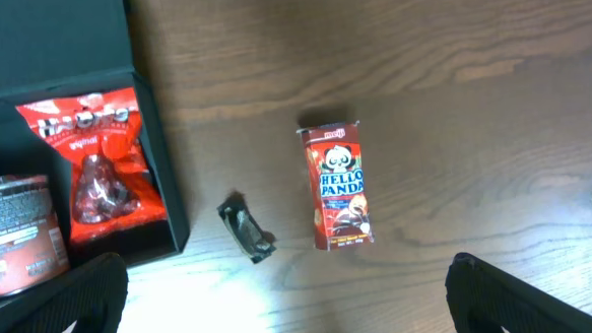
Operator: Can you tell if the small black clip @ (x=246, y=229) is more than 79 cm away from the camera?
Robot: nope
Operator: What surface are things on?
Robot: A brown wood-grain surface
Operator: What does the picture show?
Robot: A red Hello Panda pack and a small black object lie on a wood-grain surface, beside a dark tray holding a red snack bag and another package, with dark gripper fingers at the lower edges.
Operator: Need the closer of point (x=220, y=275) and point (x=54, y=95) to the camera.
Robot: Point (x=54, y=95) is closest.
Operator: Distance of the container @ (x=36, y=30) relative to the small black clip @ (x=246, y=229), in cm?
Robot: Just about 29.1 cm.
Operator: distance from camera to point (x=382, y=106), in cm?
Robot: 44.0 cm.
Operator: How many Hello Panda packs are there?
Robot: Just one
